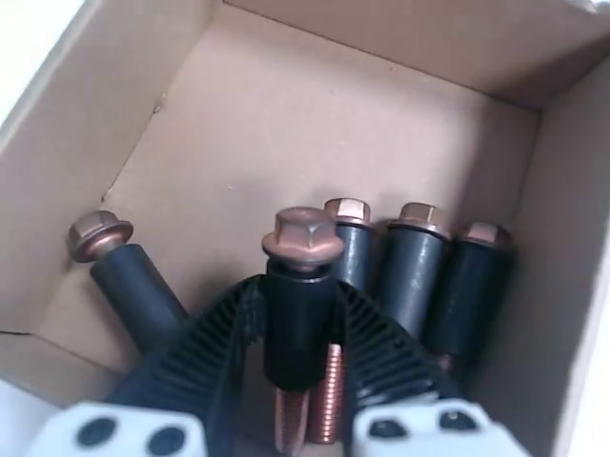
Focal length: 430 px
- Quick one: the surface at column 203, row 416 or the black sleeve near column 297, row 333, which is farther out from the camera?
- the black sleeve near column 297, row 333
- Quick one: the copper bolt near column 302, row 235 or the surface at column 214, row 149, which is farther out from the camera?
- the surface at column 214, row 149
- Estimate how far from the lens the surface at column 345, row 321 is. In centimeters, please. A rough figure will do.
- 11 centimeters
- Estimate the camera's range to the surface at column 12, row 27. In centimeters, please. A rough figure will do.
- 19 centimeters
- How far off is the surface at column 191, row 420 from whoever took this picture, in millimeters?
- 76 millimeters
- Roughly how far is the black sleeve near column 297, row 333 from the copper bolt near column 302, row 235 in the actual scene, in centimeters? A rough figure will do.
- 3 centimeters
